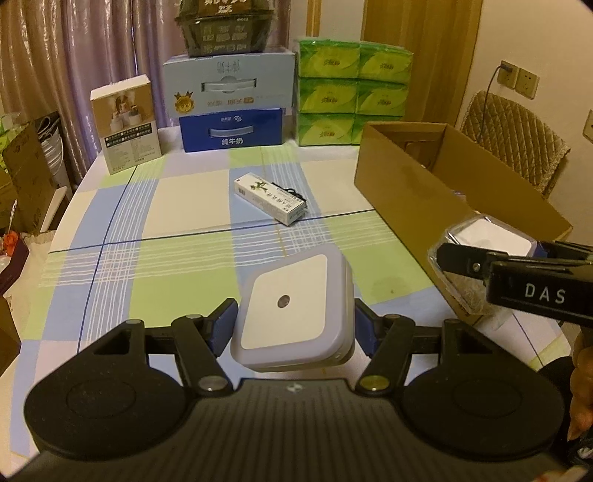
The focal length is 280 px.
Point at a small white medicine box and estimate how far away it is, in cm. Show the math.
Position in the image: (271, 197)
Edges: (262, 210), (276, 185)
Span in the image = sqrt((276 - 262)**2 + (210 - 185)**2) = 29 px
Physical span ~ 4.7 cm
Distance from the camera = focal length * physical span / span in the image = 280 * 4.7 / 29 = 45.4 cm
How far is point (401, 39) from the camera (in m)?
0.651
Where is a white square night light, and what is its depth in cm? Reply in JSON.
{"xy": [293, 312], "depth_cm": 12.4}
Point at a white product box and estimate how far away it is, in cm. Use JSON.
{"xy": [126, 122], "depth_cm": 46.0}
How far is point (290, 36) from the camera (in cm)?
117.7
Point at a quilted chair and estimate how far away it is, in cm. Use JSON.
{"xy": [519, 137], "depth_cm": 61.7}
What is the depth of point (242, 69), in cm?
47.6
